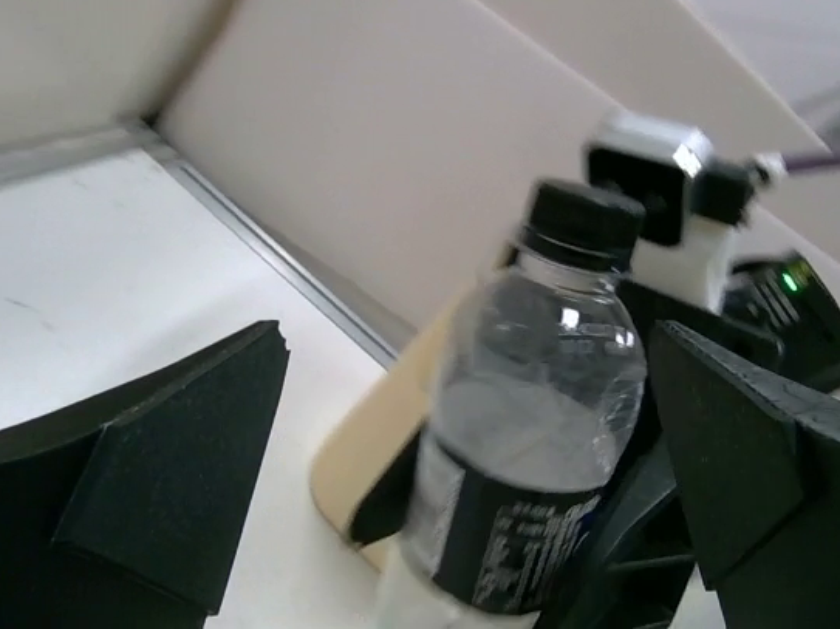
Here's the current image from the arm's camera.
Question: With respect to the gripper, is the bottle at column 540, row 374 located on the left or on the right?
A: right B: left
Answer: A

